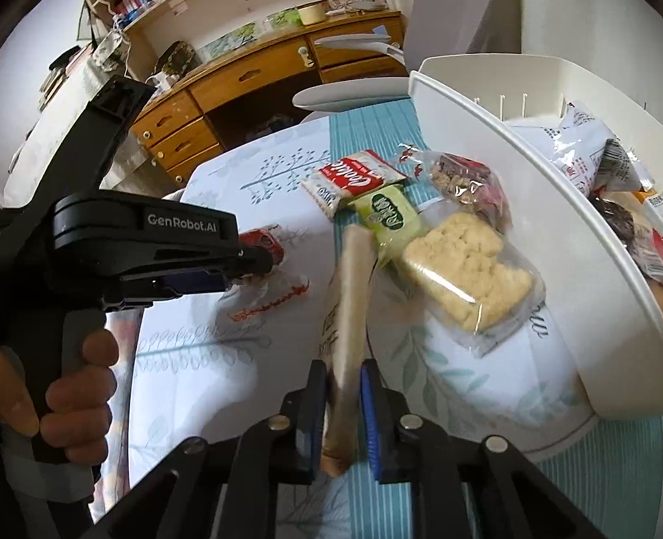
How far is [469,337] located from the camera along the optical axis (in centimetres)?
15.1

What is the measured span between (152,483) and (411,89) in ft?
0.950

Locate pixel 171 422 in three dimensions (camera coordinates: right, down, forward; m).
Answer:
(-0.130, 0.118, 0.175)

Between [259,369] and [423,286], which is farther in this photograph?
[259,369]

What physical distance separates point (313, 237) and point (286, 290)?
50 millimetres

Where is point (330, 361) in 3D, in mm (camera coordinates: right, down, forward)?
(0, 40, 120)

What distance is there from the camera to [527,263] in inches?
5.63

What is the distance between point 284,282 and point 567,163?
22.2 centimetres

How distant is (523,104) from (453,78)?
0.110 meters

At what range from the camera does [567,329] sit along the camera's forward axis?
0.119 meters

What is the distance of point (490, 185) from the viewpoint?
0.477 feet

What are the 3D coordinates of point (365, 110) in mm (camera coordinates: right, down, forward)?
(43, -214, 333)

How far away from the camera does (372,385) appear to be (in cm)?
9.8

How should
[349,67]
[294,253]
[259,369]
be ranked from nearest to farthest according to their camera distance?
[259,369]
[294,253]
[349,67]

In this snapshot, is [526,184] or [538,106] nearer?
[526,184]

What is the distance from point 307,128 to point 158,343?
0.311 metres

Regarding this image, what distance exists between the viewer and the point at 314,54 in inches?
31.83

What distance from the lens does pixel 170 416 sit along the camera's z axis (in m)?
0.178

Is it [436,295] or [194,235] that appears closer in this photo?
[194,235]

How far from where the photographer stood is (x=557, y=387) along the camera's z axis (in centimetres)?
11.6

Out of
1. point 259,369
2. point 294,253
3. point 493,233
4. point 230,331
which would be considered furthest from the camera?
point 294,253

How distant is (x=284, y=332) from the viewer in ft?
0.625

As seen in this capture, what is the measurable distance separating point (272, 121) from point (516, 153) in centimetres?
152.9
